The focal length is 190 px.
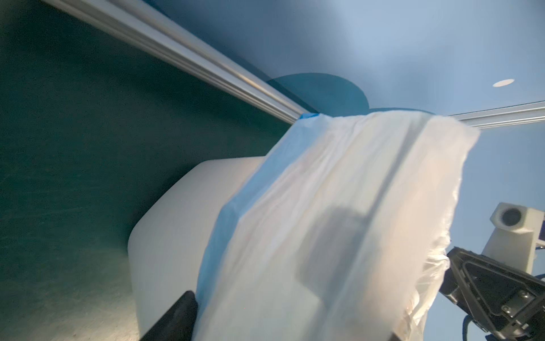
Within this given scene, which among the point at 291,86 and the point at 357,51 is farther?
the point at 291,86

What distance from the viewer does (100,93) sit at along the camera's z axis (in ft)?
0.754

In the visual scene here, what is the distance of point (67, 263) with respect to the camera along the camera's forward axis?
217 mm

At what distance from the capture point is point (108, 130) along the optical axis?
0.238m

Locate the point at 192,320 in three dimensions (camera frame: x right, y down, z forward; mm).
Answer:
(-32, 54, 78)

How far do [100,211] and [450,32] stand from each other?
473 mm

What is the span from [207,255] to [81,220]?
0.237 meters

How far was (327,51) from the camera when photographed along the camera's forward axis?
283mm

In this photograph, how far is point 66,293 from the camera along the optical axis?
0.216m

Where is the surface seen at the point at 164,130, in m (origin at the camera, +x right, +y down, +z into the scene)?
(-0.158, -0.067, 0.286)

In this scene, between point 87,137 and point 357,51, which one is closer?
point 87,137

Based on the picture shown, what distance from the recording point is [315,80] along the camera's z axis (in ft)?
1.182

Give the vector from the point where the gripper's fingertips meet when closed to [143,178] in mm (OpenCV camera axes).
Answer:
(-178, -51, 174)

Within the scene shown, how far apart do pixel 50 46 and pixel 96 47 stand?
0.128 ft

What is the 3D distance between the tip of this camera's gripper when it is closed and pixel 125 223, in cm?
25.1

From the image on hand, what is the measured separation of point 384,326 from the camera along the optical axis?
0.202ft

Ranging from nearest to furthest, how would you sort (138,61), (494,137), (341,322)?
(341,322) < (138,61) < (494,137)

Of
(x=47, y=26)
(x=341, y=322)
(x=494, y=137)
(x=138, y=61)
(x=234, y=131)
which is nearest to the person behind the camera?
(x=341, y=322)

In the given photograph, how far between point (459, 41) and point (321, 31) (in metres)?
0.176

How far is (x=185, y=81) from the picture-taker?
30.5 centimetres

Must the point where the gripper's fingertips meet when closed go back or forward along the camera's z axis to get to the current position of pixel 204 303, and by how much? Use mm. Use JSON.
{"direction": "back", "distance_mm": 20}

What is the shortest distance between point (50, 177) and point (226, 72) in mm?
241

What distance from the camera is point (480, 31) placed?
22.7 centimetres

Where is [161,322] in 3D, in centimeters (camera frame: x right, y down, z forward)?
(-4.1, 5.0, 7.1)

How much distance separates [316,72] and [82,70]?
1.065ft

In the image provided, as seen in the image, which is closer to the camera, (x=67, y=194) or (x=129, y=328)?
(x=67, y=194)

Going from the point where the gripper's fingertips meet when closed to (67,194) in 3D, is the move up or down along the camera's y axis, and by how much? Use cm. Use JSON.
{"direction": "up", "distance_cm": 3.4}
